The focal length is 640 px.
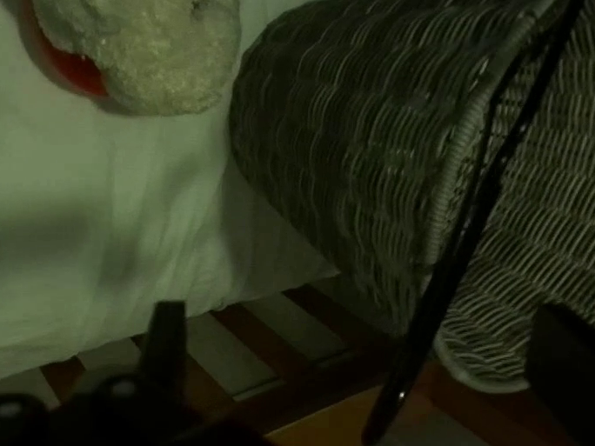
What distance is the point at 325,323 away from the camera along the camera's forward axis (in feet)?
2.392

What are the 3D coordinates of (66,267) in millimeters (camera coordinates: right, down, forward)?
(-195, 37, 523)

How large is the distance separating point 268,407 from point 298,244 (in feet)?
0.618

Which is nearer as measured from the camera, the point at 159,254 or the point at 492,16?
the point at 492,16

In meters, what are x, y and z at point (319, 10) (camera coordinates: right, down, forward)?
(0.016, -0.169, 0.524)

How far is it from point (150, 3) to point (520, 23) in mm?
206

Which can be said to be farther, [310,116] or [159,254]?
[159,254]

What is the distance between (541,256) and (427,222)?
232mm

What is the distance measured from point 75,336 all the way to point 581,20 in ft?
1.565

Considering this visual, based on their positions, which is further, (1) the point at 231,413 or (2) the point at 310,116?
(1) the point at 231,413

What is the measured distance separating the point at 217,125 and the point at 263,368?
24.4 cm

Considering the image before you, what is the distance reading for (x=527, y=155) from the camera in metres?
0.565

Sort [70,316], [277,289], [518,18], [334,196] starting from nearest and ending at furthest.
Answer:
1. [518,18]
2. [334,196]
3. [70,316]
4. [277,289]

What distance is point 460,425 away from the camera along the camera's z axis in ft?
2.044

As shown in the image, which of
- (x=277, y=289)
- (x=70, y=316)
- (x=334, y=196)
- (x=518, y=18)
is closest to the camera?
(x=518, y=18)

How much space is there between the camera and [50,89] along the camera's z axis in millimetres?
470

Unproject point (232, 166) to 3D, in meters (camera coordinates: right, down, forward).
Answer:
(-0.060, -0.052, 0.586)

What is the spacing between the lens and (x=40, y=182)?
0.486 m

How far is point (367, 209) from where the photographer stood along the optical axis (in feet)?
1.293

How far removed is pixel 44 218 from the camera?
0.498 metres

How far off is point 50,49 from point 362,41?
21.0 cm

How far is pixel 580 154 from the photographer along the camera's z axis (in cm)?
52.8

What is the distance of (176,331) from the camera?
13.7 cm
